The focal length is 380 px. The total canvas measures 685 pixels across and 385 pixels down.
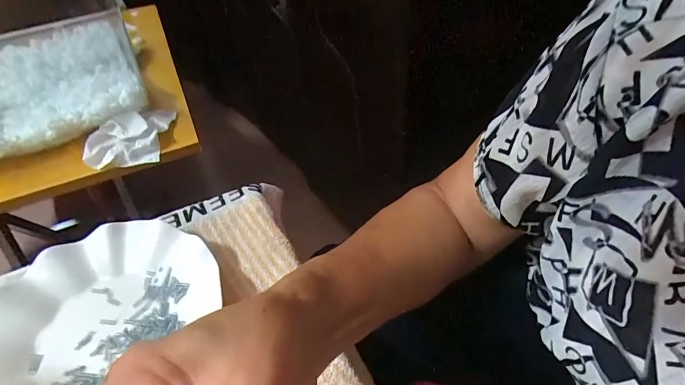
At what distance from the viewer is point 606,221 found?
0.22 m

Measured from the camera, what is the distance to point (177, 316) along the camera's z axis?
29.5cm

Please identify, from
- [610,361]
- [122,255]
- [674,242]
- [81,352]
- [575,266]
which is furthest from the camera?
[122,255]

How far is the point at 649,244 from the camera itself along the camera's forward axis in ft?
0.61

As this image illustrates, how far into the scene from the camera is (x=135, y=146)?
1.523 feet

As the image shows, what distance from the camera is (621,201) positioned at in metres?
0.21

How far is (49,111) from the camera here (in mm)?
472

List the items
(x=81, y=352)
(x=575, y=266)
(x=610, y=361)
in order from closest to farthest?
(x=610, y=361), (x=575, y=266), (x=81, y=352)

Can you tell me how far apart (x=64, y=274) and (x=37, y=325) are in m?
0.04

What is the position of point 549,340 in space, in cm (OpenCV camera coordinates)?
(14.0, 10.0, 25.6)

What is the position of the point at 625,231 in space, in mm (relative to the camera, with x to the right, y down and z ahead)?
(152, 21, 203)

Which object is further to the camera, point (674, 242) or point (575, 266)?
point (575, 266)

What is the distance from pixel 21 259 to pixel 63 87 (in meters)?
0.43

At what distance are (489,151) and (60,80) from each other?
0.60 m

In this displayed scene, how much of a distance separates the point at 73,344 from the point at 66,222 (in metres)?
0.85

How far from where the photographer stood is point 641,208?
0.20 meters

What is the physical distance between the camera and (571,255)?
0.24 metres

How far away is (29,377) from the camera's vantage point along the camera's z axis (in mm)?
272

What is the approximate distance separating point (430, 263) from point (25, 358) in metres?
0.31

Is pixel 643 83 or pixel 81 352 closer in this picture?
pixel 643 83

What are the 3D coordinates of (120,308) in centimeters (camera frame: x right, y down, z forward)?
(-18.0, 9.4, 30.7)

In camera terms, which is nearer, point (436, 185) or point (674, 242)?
point (674, 242)

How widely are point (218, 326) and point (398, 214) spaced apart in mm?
178
